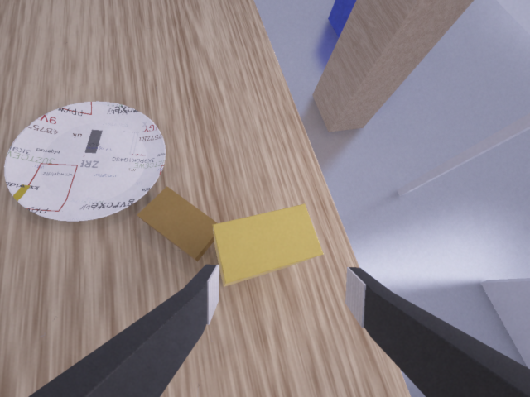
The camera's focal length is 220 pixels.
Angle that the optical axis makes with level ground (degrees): 65 deg
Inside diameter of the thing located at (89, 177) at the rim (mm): 163 mm
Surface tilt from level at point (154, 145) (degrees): 23 deg
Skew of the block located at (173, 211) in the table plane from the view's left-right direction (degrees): 34 deg
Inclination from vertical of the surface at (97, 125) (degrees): 87 deg
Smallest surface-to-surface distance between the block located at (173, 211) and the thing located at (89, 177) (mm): 17 mm
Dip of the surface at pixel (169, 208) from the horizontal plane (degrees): 0 deg
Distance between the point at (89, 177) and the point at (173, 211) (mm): 117 mm
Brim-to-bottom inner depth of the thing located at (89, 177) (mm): 11 mm
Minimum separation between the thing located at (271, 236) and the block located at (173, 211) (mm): 6 mm
